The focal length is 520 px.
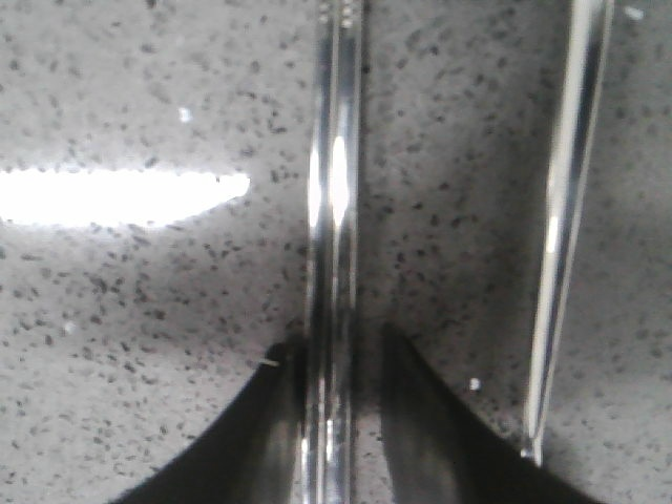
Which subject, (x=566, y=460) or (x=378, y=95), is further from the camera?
(x=566, y=460)

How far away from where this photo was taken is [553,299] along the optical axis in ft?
0.396

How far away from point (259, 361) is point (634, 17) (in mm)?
107

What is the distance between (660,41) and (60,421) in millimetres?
157

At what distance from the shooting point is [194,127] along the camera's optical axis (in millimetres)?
105

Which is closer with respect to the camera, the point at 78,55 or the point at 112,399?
the point at 78,55

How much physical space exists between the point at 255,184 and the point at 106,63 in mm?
36

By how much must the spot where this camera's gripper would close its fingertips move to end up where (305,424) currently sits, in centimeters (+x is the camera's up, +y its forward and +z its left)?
(-1.4, 1.2, 1.0)

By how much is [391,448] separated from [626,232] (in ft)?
0.231

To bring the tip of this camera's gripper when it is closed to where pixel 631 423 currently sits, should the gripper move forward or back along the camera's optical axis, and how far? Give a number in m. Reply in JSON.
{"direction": "forward", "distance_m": 0.018}

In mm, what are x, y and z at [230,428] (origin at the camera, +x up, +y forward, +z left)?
(-29, 79, 16)

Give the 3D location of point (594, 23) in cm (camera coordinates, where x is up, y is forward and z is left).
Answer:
(4.2, 10.1, -5.1)

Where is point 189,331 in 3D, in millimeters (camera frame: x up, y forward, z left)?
(-21, 120, 33)

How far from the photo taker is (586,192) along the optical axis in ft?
0.371

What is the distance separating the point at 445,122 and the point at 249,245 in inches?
1.94

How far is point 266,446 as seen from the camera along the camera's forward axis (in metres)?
0.077

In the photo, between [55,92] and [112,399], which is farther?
[112,399]

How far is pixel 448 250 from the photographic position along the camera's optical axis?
116 millimetres

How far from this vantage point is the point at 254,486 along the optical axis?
64mm

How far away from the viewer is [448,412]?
0.082 meters

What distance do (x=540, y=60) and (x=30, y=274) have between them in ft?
0.379

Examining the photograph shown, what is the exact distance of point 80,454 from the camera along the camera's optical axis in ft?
0.426

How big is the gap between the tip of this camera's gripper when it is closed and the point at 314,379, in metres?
0.011

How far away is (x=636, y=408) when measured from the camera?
13.3 cm

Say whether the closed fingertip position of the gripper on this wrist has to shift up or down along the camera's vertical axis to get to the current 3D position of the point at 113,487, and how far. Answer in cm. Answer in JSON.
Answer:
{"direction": "down", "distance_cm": 3.1}
